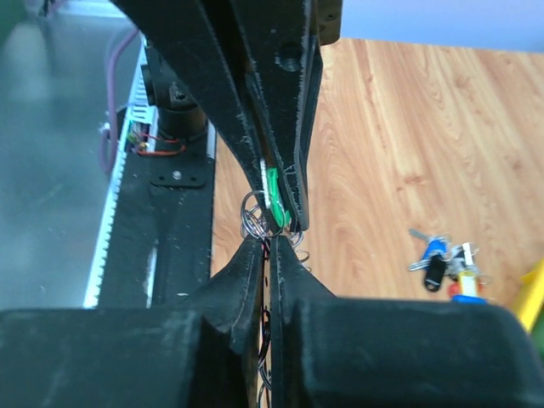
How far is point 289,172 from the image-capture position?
0.134 meters

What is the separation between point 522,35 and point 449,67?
219 mm

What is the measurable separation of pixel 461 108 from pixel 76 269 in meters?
0.629

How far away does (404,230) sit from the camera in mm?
481

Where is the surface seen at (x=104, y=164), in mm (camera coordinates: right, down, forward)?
(-219, -52, 470)

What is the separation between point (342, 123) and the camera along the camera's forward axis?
56.7cm

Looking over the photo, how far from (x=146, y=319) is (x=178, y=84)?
40.0cm

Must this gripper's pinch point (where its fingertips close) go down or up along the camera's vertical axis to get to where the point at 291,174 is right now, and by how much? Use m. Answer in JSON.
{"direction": "up", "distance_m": 0.028}

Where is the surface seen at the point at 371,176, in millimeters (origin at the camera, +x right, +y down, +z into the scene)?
(142, -39, 521)

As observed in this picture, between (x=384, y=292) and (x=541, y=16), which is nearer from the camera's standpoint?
(x=384, y=292)

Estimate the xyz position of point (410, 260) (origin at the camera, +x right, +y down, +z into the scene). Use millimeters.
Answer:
(174, 71, 461)

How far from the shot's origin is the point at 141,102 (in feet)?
1.754

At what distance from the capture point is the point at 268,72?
0.108 m

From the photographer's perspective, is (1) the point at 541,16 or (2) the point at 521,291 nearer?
(2) the point at 521,291

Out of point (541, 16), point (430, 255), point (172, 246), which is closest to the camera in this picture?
point (172, 246)

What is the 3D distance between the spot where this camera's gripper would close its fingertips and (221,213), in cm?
31.6

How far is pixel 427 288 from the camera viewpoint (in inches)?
17.42

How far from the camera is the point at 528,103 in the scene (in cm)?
65.1

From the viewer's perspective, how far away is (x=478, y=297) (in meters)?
0.437

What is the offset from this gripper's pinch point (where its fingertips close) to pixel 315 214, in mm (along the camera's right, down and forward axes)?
(66, -3, 328)

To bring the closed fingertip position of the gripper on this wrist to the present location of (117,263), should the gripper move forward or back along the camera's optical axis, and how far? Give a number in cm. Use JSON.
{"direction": "forward", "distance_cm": 25.7}

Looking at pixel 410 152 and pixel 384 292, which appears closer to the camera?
pixel 384 292

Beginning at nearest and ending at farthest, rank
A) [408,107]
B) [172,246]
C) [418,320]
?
[418,320]
[172,246]
[408,107]

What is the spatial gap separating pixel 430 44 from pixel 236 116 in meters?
0.722

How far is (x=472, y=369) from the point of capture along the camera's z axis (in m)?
0.031

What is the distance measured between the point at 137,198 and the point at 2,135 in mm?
210

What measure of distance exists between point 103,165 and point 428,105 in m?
0.517
